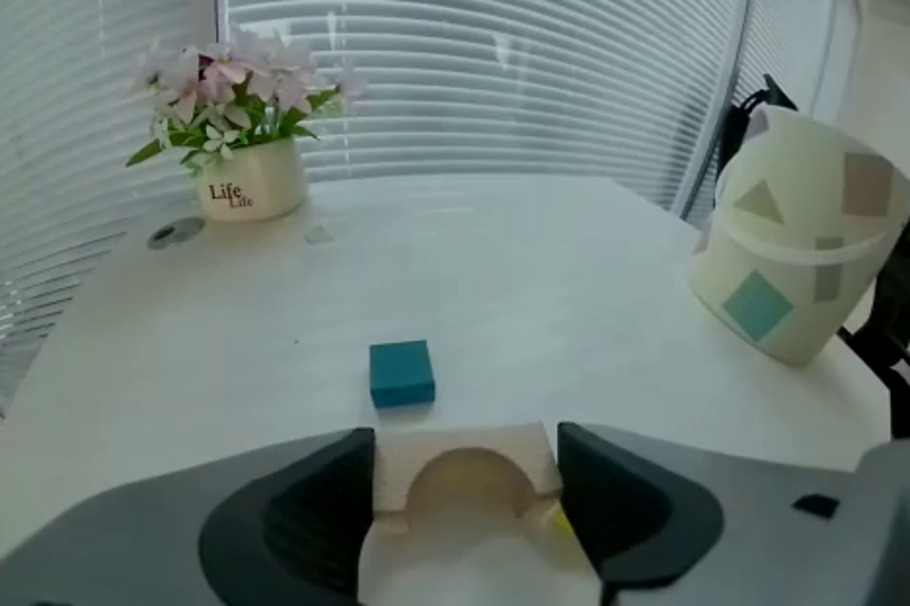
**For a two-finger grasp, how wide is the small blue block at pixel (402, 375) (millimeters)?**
30 mm

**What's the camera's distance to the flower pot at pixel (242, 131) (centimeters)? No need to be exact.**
20 cm

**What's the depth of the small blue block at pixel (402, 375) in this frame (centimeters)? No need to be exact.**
13 cm

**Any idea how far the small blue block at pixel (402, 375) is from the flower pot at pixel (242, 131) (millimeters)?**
261 mm

